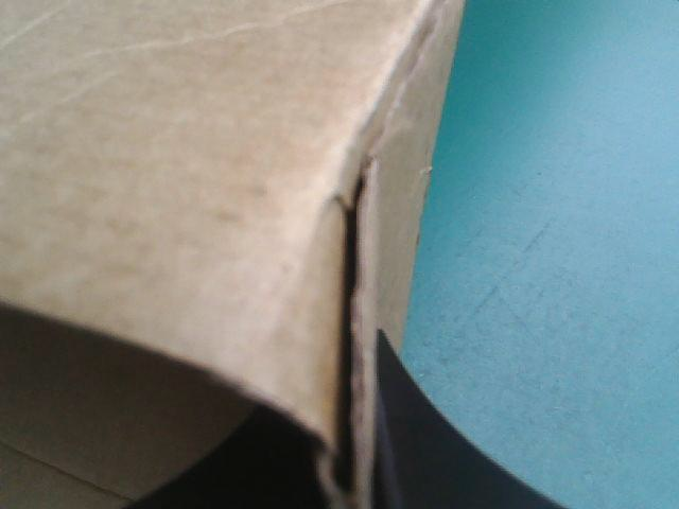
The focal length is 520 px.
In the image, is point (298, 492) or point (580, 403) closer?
point (298, 492)

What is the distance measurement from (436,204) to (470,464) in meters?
0.236

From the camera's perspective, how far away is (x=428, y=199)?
30.0cm

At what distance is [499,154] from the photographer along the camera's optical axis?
321 millimetres

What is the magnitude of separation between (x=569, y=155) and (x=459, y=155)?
6.6 cm

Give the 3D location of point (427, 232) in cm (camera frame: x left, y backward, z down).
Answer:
(-4.8, -28.6, 0.2)

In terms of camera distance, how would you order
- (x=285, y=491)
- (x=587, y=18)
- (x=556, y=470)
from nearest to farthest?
(x=285, y=491)
(x=556, y=470)
(x=587, y=18)

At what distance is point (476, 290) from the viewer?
0.872 feet

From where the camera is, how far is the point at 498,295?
26.4cm

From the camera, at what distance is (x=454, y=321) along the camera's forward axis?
0.837 ft

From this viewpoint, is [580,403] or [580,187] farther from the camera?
[580,187]

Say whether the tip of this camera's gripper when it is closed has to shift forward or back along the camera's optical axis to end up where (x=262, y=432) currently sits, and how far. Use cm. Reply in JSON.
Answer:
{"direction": "back", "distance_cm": 4.5}

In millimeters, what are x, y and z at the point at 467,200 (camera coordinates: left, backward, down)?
(-74, -300, -17)

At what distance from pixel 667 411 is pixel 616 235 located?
9.4 cm

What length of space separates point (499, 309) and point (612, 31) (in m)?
0.266

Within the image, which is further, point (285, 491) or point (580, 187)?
point (580, 187)

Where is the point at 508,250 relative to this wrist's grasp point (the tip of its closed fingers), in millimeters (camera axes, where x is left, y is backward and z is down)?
(-89, -157, -21)

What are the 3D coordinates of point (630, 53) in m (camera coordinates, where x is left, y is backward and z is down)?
(-0.211, -0.382, -0.127)

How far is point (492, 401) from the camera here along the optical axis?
0.233 meters

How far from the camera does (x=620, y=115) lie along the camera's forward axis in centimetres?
34.2

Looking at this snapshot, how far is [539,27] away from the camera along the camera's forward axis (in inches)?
15.77

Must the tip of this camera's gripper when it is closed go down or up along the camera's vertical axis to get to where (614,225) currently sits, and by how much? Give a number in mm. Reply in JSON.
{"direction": "up", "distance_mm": 35}

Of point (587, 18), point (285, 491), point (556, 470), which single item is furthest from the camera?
point (587, 18)

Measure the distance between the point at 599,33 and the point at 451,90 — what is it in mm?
136

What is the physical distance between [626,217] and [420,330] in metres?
0.138

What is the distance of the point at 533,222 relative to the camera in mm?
291

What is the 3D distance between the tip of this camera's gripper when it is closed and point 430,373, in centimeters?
12.9
